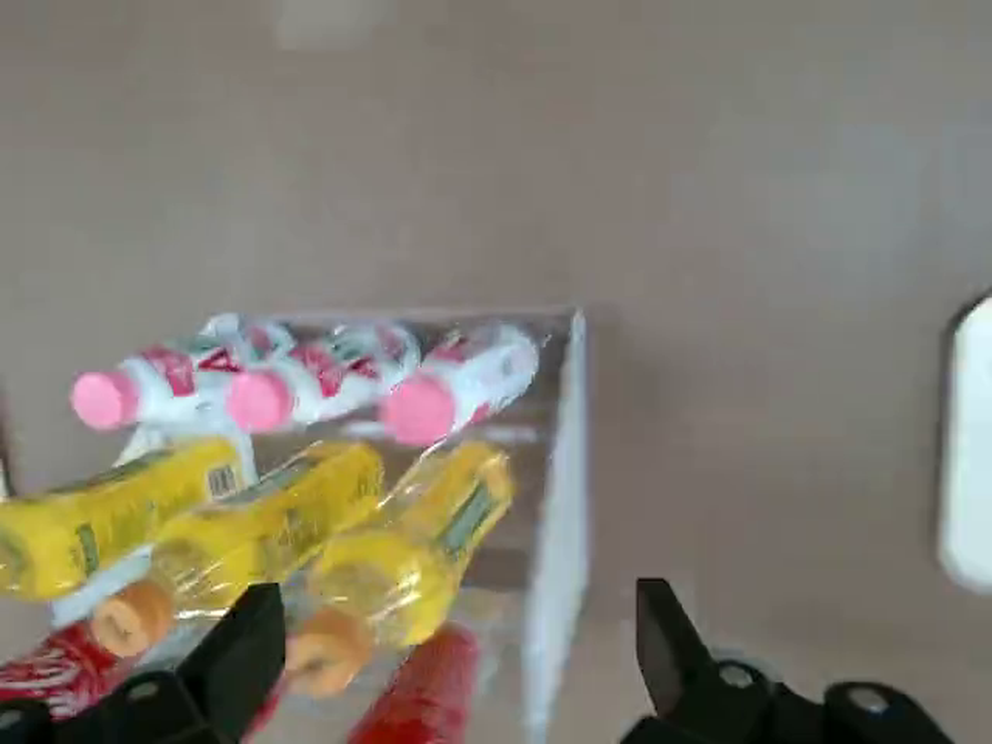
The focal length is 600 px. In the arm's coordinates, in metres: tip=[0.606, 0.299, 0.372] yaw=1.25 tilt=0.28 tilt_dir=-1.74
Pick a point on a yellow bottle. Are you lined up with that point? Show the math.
Yellow bottle: at (383, 582)
Where the gripper would land: (610, 371)
Gap right in the image ≈ -0.074 m
Gap up in the image ≈ -0.057 m
Image right, in the arm's axes = (cos(yaw), sin(yaw)) = (cos(1.25), sin(1.25)) = (0.315, 0.949)
Image up, in the arm's axes = (-sin(yaw), cos(yaw)) = (-0.949, 0.315)
Move = gap right · image right + gap up · image up = -0.074 · (0.315, 0.949) + (-0.057) · (-0.949, 0.315) = (0.031, -0.088) m
Goal = tip + move = (0.606, 0.299) + (0.031, -0.088) = (0.637, 0.211) m
Distance to move = √(0.031² + (-0.088)²) = 0.093 m
Lined up (within 0.02 m)? 0.093 ≥ 0.02, so no
